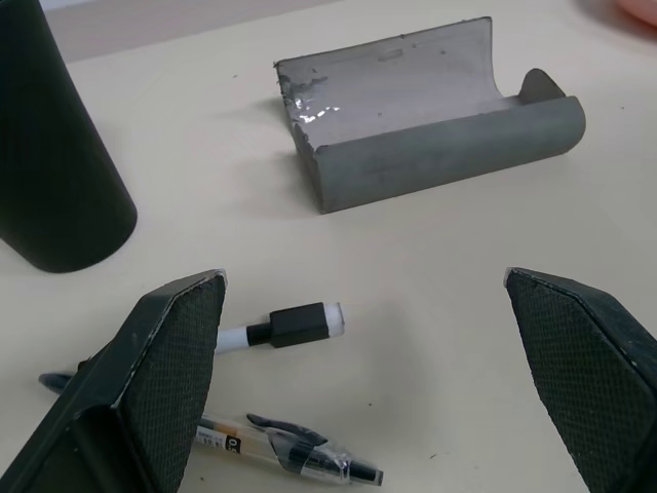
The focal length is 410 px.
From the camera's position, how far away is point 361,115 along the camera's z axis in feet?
0.923

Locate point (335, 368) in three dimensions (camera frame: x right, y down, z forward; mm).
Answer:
(2, 48, 161)

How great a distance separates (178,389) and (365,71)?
0.263m

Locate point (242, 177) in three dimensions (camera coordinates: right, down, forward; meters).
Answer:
(-0.054, -0.043, 0.246)

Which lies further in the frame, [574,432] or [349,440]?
[349,440]

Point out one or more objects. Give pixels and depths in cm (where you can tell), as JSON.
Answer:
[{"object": "clear pen", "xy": [288, 452]}, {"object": "black cap", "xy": [282, 325], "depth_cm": 16.8}]

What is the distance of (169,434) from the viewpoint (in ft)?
0.220

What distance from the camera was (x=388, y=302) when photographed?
0.180 metres

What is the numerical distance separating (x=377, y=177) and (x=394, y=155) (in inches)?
0.57

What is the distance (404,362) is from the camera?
0.160m

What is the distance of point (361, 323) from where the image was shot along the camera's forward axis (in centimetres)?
17.4

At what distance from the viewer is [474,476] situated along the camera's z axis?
0.417ft

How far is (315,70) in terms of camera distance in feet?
0.891

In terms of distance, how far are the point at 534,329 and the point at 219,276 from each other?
0.244ft

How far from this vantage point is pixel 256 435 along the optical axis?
0.480ft

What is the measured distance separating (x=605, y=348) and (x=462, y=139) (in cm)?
17.2

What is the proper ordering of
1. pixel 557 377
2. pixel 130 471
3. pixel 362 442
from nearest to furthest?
pixel 130 471
pixel 557 377
pixel 362 442

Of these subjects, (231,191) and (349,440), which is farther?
(231,191)
